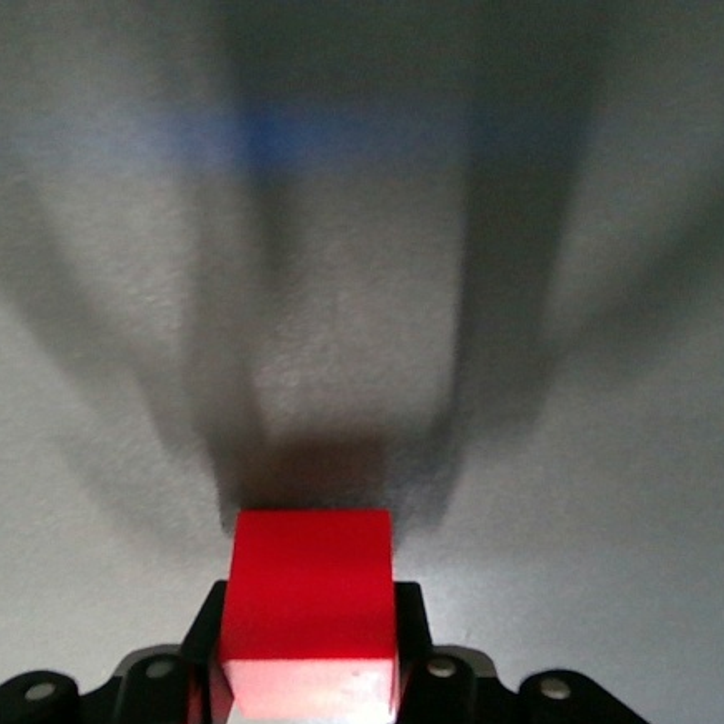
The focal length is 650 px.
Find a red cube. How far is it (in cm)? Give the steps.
Pixel: (309, 611)
Endpoints: (306, 510), (306, 718)
Size in pixels = 718 - 510 = 208 px
Real size ≈ 4.5 cm
Distance from the camera = focal length * real size / size in pixels = 650 * 4.5 / 208 = 14.1 cm
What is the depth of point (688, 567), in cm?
17.9
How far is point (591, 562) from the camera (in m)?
0.174
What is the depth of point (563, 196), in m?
0.091
